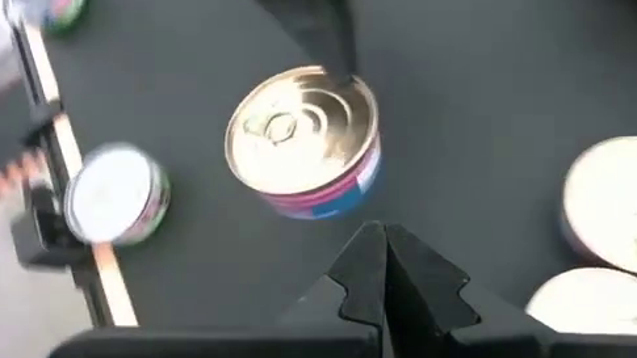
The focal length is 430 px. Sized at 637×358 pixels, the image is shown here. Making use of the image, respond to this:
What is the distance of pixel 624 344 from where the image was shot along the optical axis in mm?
33

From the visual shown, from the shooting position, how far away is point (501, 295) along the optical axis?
0.956 ft

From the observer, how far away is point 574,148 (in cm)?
30.3

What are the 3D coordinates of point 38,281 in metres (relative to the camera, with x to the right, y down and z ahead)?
(-0.904, 0.331, 1.444)

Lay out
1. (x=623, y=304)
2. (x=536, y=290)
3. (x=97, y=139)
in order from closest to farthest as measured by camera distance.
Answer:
(x=623, y=304), (x=536, y=290), (x=97, y=139)

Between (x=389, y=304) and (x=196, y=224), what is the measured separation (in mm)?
317

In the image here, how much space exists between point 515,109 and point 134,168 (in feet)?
1.05

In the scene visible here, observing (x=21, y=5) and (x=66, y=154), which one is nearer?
(x=66, y=154)

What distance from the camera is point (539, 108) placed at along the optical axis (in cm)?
31.9

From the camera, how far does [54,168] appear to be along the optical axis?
0.45 m

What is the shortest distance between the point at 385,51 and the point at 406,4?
0.171ft

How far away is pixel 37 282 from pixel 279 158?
61.03 inches

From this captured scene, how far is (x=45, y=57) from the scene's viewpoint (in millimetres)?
506

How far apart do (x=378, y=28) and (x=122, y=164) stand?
258mm

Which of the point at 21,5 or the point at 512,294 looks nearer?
the point at 512,294

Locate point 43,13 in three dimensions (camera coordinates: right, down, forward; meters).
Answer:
(-0.306, -0.185, 0.488)

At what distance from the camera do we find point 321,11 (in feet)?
0.73

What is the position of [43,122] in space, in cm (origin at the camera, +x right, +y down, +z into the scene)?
(-28.8, -6.0, 46.3)

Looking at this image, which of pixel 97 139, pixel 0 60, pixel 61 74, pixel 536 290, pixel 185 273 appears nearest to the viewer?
pixel 536 290

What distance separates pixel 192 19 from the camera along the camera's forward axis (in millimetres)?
454

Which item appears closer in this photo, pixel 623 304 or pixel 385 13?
pixel 623 304

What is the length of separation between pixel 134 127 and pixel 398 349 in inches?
16.12

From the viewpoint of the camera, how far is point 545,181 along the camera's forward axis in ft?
0.99
